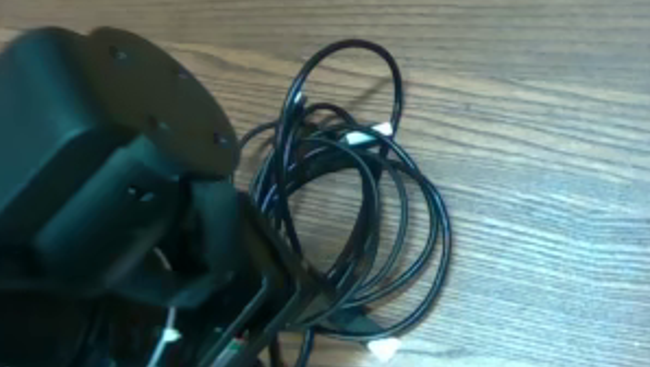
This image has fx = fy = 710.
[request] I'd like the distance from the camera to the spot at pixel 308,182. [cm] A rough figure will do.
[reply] 45 cm
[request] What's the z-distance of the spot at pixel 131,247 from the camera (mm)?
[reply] 202 mm
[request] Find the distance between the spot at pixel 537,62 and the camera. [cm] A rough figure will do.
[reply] 42 cm
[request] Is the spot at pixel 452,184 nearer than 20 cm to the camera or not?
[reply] nope
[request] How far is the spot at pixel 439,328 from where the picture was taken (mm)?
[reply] 401 mm
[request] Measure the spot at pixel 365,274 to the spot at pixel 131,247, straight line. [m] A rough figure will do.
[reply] 0.23 m
